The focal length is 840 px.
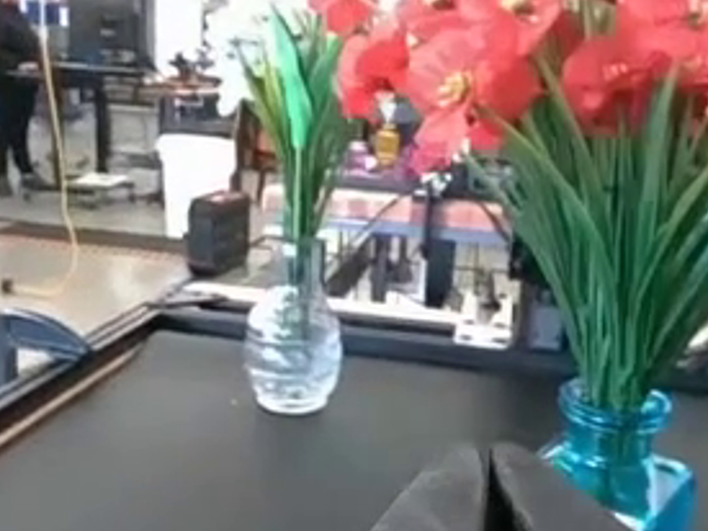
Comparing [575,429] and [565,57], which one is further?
[575,429]

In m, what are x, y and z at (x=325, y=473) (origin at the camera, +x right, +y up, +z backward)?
(-0.018, -0.138, -0.548)

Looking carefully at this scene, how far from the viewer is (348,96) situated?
31.3 cm

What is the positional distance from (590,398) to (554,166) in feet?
0.355

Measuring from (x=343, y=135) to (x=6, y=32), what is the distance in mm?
4830

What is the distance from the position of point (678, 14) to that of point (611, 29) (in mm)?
23

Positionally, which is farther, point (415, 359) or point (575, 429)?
point (415, 359)

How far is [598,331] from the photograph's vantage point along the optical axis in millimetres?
329

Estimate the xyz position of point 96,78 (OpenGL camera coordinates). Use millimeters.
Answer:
(-1494, 1081, -5116)

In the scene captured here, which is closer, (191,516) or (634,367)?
(634,367)

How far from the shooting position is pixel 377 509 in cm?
50.3

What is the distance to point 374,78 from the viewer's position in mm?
305

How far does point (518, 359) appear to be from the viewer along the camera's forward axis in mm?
755

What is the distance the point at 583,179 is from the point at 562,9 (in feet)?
0.187

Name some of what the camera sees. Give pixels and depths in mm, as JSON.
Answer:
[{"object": "blue vase", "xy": [621, 462], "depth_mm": 339}]

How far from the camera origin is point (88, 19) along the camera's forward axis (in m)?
5.013

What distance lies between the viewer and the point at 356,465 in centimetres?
56.2

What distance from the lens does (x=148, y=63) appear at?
5116 mm
